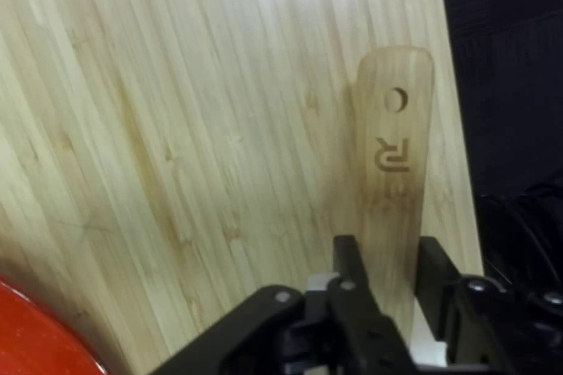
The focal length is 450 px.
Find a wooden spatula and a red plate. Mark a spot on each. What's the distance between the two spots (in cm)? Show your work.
Wooden spatula: pixel (394, 87), depth ~ 14.6 cm
Red plate: pixel (5, 367), depth ~ 21.3 cm
Gap across the image ~ 20.5 cm
Depth gap = 21.3 - 14.6 = 6.7 cm
Total distance = sqrt(gap across the image**2 + depth gap**2) = sqrt(20.5**2 + 6.7**2) = 21.6 cm
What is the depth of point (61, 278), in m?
0.20
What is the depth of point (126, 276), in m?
0.20
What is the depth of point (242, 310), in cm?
11.3
